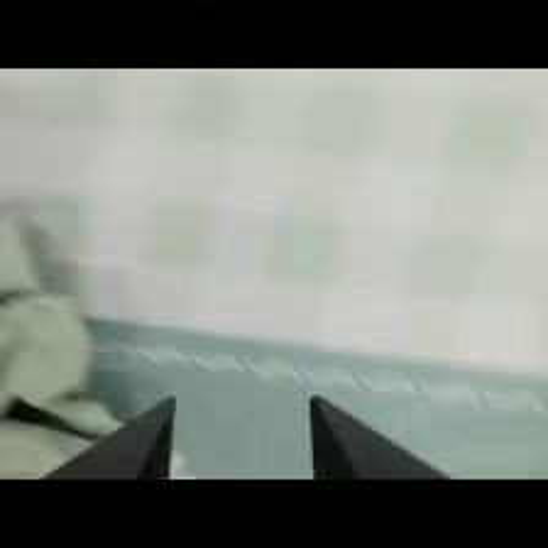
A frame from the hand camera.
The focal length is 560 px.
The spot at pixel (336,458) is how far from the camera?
Somewhere near 0.163m.
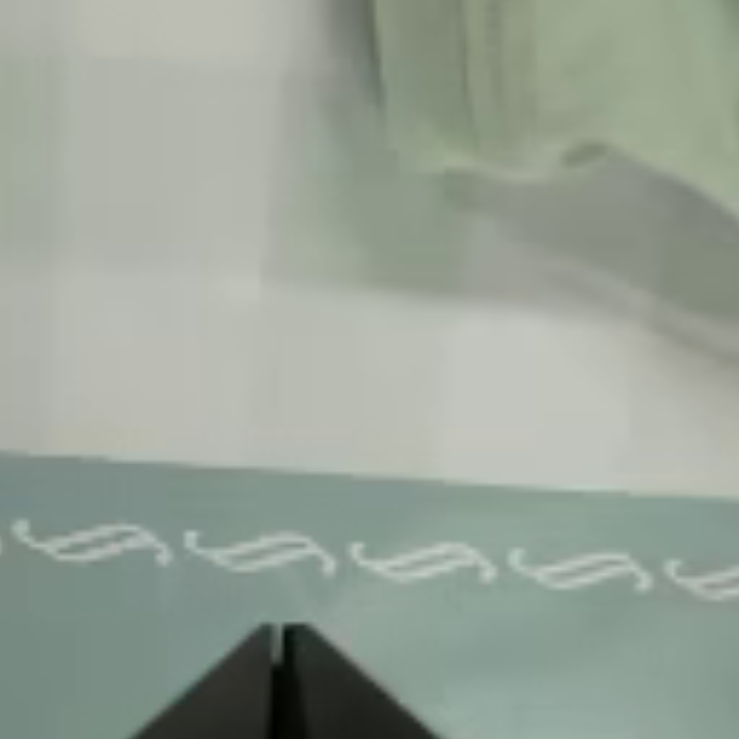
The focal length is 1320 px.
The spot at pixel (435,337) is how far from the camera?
Somewhere near 0.284m.
